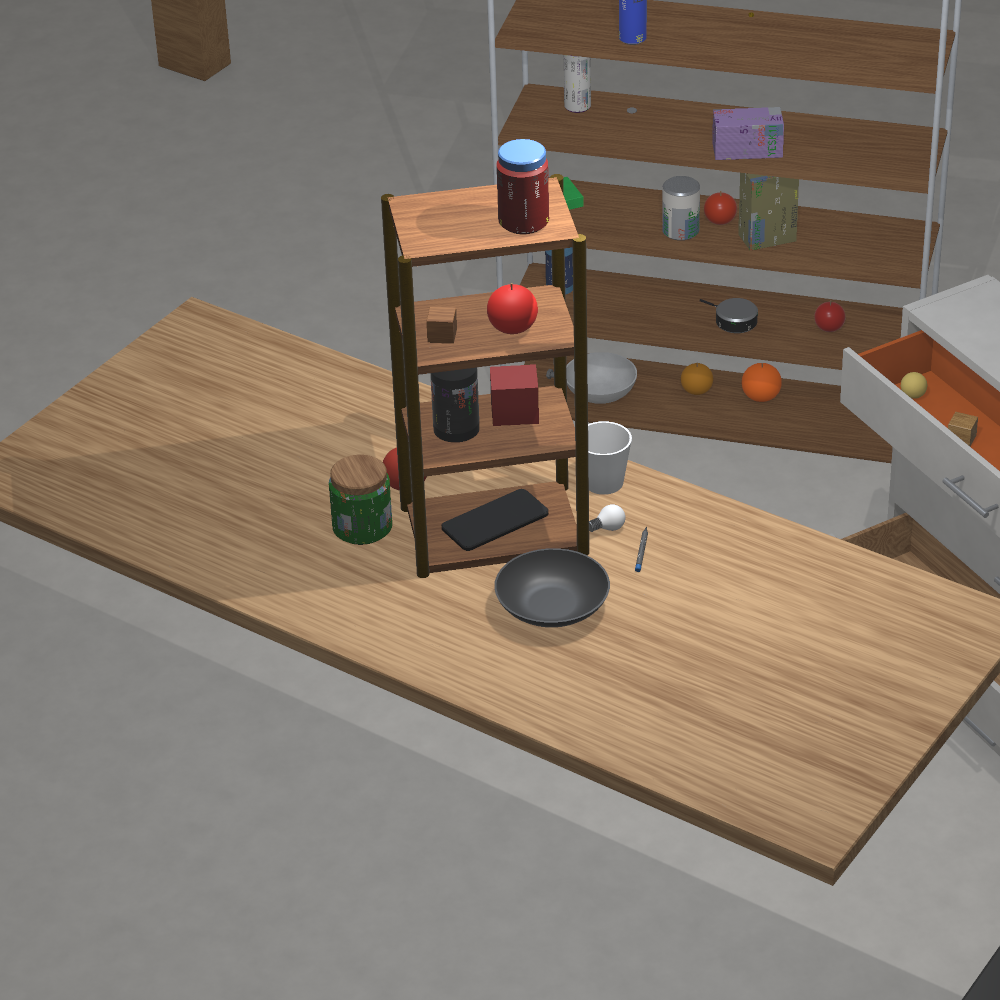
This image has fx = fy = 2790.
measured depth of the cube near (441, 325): 3.80 m
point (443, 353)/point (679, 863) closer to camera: point (443, 353)
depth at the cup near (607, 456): 4.07 m
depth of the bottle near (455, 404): 3.89 m
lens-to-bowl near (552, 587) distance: 3.96 m
